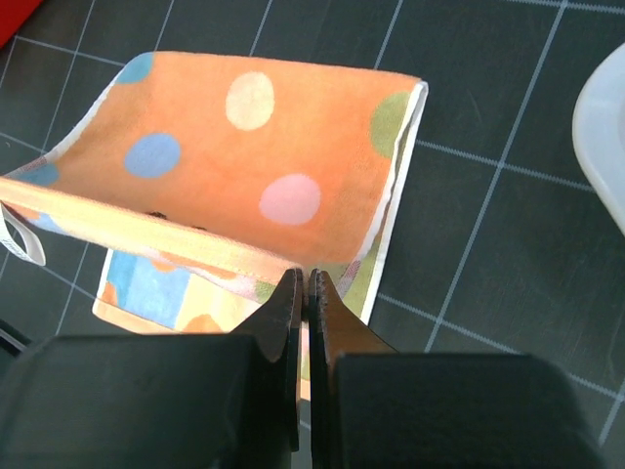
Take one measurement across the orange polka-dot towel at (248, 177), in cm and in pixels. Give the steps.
Actual size: about 26.3 cm
Edge pixels: (46, 155), (399, 194)
Size in pixels = sqrt((399 - 46)^2 + (194 - 155)^2) = 355 px
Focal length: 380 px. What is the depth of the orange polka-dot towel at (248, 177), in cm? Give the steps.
Distance = focal length * actual size / size in pixels = 380 * 26.3 / 355 = 28.2 cm
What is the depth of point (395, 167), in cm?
26.0
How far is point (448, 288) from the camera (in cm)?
25.0
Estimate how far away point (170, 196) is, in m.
0.279
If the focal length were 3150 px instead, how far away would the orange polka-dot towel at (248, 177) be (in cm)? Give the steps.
Distance = focal length * actual size / size in pixels = 3150 * 26.3 / 355 = 233.4 cm
